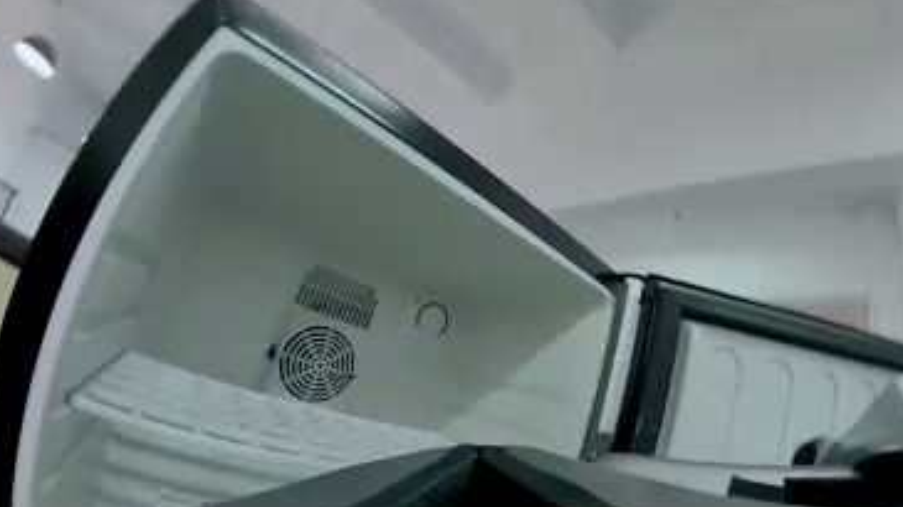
Do you know how wide the round fan grille is?
7.5 cm
